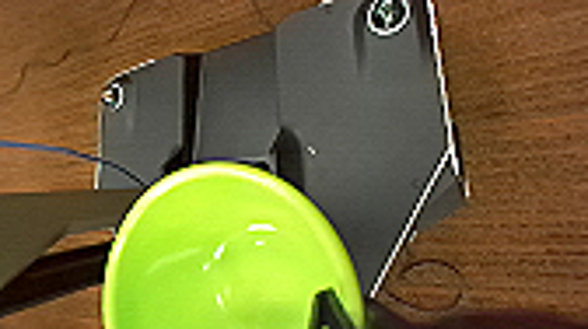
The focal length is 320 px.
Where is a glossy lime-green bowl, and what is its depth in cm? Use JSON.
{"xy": [229, 253], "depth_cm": 16.6}
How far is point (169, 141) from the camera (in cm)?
57.1
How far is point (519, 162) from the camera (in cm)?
58.5
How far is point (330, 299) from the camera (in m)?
0.120
